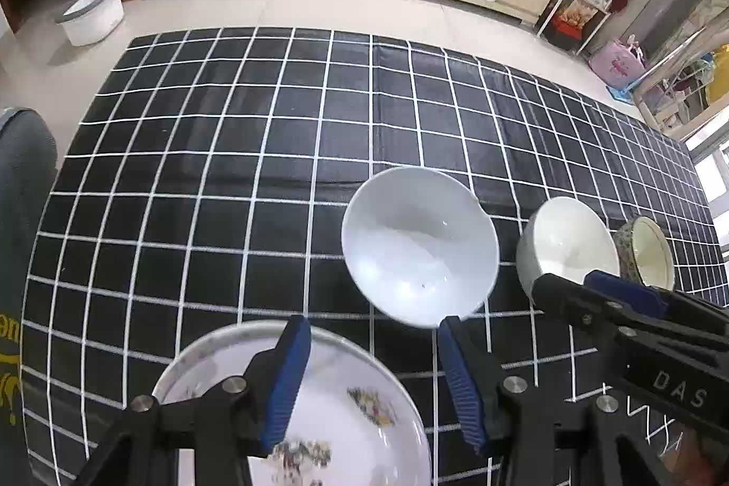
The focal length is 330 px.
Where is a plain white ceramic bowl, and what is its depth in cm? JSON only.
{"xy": [419, 241], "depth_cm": 26.1}
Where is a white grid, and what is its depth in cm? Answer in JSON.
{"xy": [251, 256], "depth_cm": 24.5}
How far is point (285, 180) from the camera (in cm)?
27.5
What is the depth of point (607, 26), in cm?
113.3
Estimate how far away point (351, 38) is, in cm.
36.2
